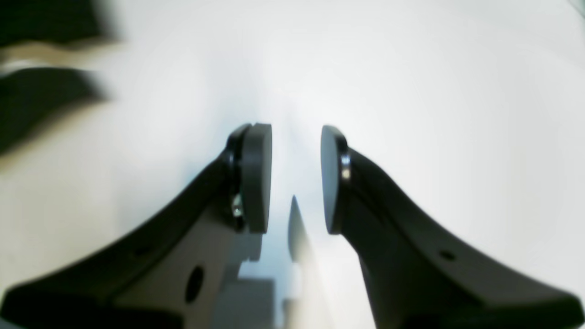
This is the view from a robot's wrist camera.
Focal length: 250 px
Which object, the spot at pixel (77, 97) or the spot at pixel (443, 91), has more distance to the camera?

spot at pixel (443, 91)

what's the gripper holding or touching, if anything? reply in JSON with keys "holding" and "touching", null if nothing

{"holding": null, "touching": null}

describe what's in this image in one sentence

A wrist-camera view of two black gripper fingers over a plain, pale, blurry surface, with dark blurry shapes at the upper left and a dark patch at the bottom.

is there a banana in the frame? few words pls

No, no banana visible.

